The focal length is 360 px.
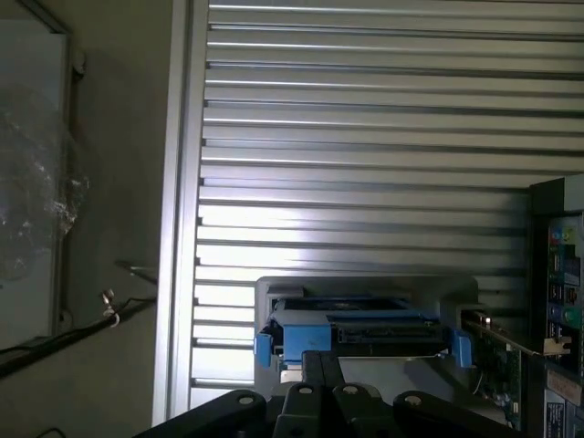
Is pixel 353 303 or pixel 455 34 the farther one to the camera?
pixel 455 34

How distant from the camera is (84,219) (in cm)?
121.2

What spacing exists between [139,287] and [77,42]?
0.894 meters

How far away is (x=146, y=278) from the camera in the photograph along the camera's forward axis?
1181 millimetres

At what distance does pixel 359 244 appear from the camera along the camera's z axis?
13.91 inches

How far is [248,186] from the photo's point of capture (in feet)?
1.185

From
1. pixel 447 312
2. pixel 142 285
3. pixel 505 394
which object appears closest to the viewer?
pixel 505 394

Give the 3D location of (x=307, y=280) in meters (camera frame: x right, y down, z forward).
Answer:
(0.016, 0.056, 0.349)

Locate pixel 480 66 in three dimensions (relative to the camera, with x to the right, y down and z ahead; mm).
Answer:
(190, -158, 358)

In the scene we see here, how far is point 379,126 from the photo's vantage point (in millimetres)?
358

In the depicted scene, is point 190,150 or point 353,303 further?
point 190,150

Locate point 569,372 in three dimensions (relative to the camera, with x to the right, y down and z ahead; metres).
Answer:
(0.235, 0.126, 0.299)

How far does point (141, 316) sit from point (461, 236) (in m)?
1.104

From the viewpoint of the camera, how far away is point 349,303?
29.7cm

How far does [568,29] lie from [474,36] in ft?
0.309

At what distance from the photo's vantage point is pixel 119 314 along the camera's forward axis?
53.3cm

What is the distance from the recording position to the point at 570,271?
0.301 m

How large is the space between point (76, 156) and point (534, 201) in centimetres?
123.4

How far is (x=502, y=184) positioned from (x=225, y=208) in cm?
27.6

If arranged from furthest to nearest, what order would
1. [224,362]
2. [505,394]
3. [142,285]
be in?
[142,285] → [224,362] → [505,394]

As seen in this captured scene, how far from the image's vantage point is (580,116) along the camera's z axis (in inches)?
14.00

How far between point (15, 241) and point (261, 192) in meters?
1.021

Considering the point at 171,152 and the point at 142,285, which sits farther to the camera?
the point at 142,285
